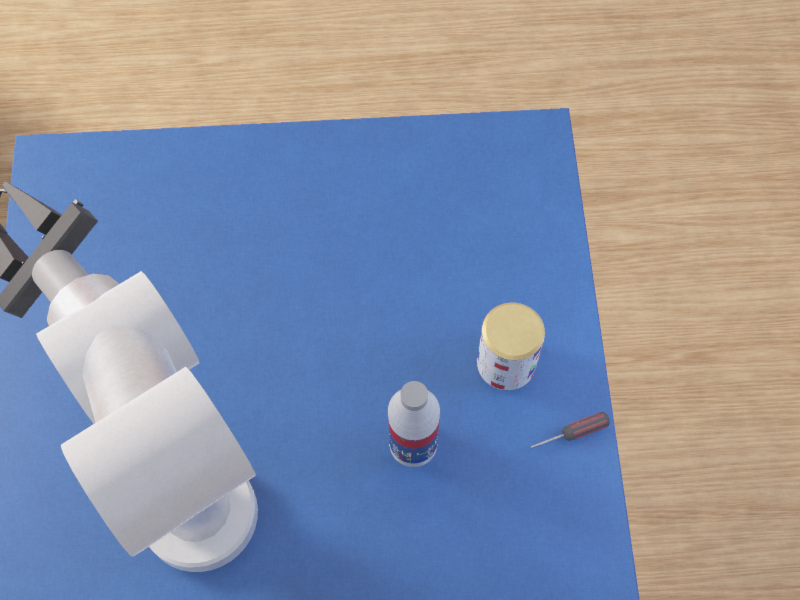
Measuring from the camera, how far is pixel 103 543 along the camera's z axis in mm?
1317

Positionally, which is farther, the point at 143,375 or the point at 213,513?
the point at 213,513

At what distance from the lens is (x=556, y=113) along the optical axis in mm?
1569

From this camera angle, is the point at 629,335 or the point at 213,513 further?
the point at 629,335

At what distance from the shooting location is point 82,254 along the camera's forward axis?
147.9cm

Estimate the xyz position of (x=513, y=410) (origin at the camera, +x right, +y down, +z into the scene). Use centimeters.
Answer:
(14.1, 13.7, 138.4)

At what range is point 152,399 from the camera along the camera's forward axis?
2.810 ft

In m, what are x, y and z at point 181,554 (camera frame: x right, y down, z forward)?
(-0.251, 0.292, 1.276)

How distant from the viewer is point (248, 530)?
1.290m

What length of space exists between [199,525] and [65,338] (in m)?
0.317

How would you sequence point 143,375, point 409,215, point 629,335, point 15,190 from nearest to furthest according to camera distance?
point 143,375
point 15,190
point 409,215
point 629,335

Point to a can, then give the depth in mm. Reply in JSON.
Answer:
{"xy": [510, 346], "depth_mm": 1301}

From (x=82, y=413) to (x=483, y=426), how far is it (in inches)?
19.64

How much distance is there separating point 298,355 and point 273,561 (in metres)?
0.261

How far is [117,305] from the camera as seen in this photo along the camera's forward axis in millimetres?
1024

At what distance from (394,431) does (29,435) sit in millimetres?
465

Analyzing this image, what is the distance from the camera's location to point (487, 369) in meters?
1.358

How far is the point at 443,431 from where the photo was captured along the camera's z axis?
137.3 centimetres
